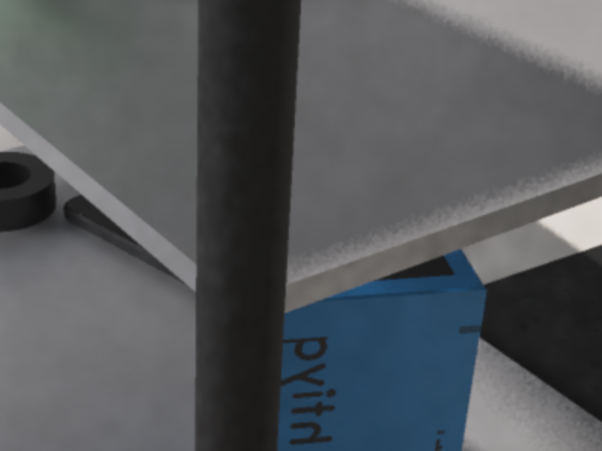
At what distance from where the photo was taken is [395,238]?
0.994 ft

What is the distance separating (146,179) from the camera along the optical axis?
323 mm

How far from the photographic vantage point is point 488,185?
329 mm

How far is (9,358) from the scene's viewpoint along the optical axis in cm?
55.2

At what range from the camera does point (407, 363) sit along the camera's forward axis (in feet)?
1.309

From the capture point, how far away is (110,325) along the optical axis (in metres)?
0.579

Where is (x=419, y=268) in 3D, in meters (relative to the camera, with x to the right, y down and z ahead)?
(0.037, 0.014, 0.398)

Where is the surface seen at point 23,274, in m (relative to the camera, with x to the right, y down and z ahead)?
(-0.139, 0.024, 0.614)

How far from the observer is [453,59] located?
1.323 feet

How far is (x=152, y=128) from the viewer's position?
350mm

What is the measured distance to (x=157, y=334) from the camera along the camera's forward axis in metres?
0.575

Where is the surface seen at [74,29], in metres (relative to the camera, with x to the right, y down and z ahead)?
(-0.076, -0.066, 0.414)
